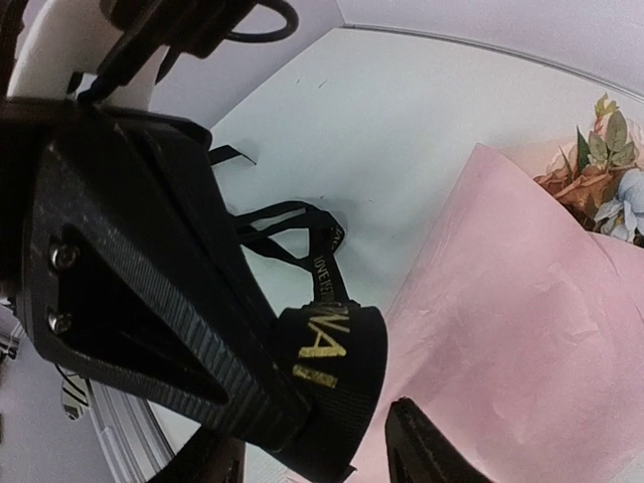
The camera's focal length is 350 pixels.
1. From the camera, how far is pixel column 383, row 104? Round it.
Around 47 centimetres.
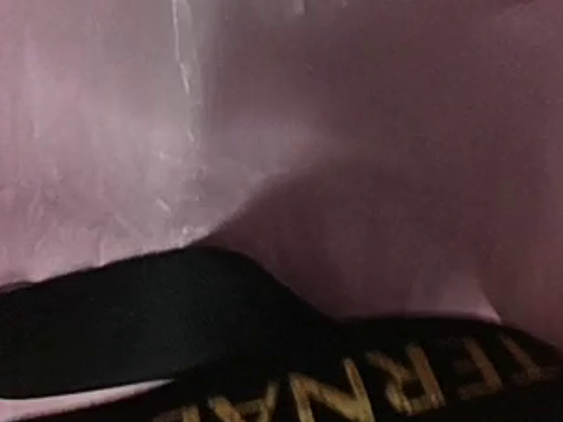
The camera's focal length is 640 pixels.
2. From the camera, how far is pixel column 253, row 79? Round it.
Around 13 centimetres.
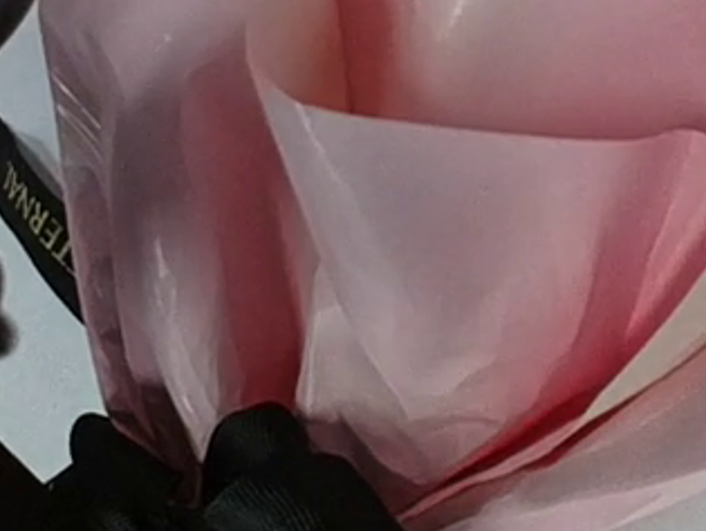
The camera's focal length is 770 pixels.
3. From the camera, how far is pixel column 350, row 196? Round it.
Around 9 centimetres.
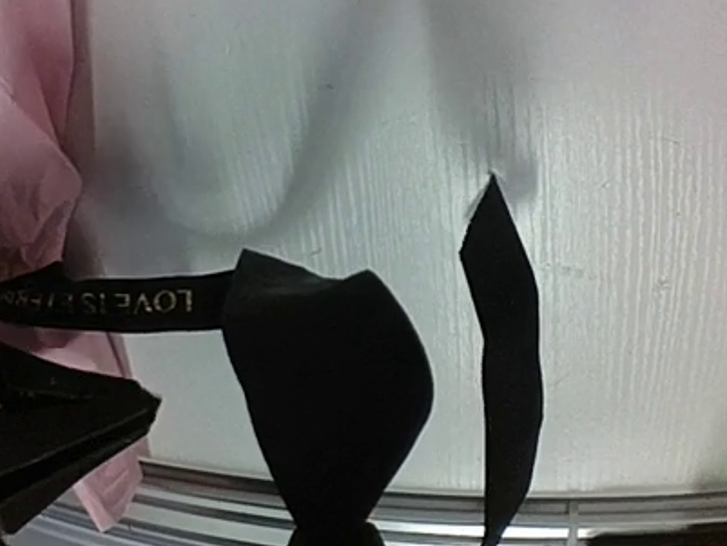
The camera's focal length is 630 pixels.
4. From the camera, how far is pixel column 171, row 171? Round it.
Around 27 centimetres.
